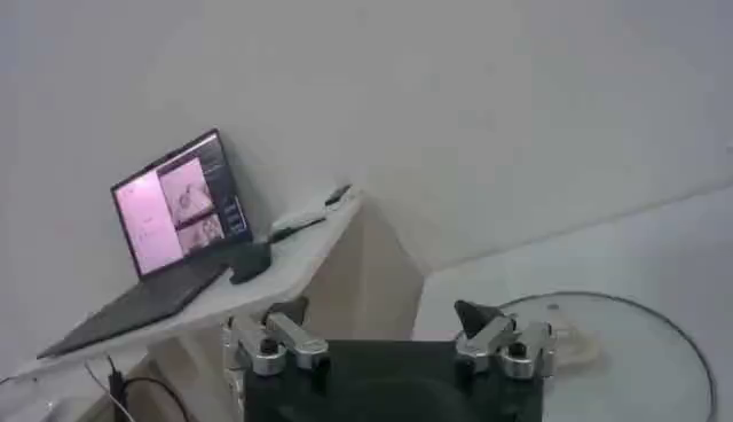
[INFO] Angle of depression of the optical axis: 15°
